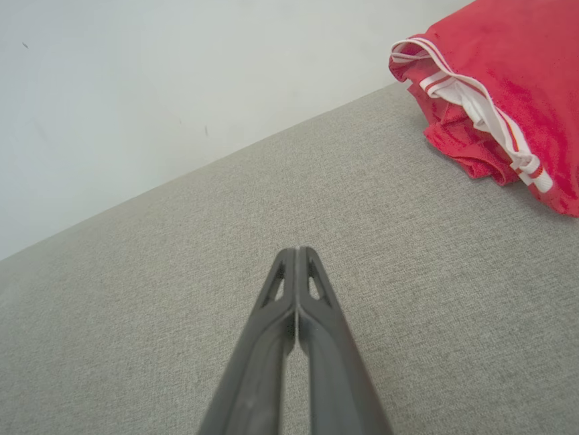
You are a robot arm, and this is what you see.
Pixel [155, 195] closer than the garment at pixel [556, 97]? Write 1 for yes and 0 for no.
0

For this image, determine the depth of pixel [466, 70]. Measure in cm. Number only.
23.3

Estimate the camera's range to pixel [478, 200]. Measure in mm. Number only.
210

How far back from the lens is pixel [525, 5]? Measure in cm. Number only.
23.8

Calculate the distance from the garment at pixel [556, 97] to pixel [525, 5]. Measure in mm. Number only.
97

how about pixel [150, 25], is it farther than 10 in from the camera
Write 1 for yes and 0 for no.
1

